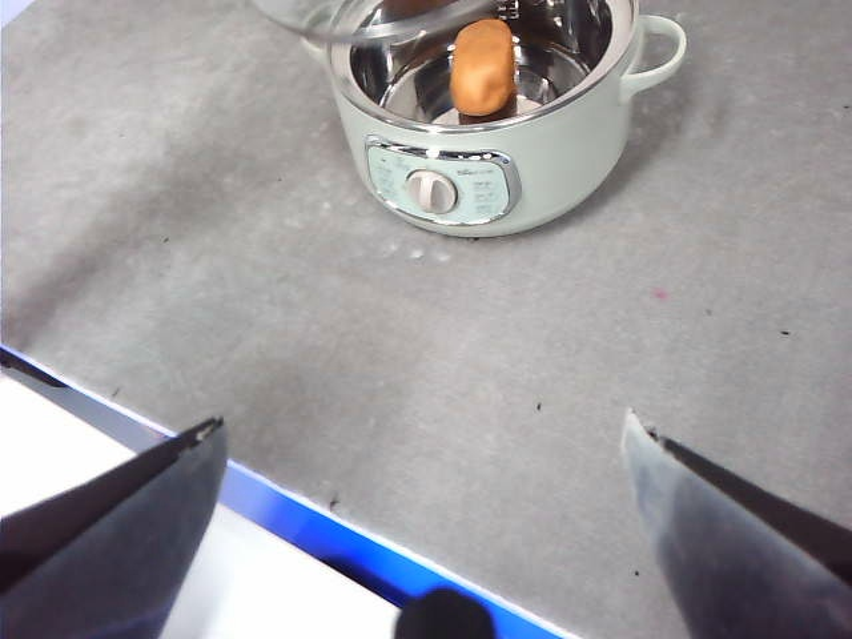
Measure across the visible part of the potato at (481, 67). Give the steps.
Physical size ≈ 5.3 cm
Edge pixels: (451, 69), (515, 66)
Apparent size = √((515 − 451)² + (69 − 66)²) = 64 px
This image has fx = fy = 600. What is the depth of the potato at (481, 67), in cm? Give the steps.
Distance = focal length × physical size / apparent size = 600 × 5.3 / 64 = 49.7 cm
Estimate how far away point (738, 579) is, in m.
0.095
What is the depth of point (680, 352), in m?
0.443
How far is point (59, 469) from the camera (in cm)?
47.4
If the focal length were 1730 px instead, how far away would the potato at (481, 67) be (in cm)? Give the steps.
Distance = focal length × physical size / apparent size = 1730 × 5.3 / 64 = 143.3 cm
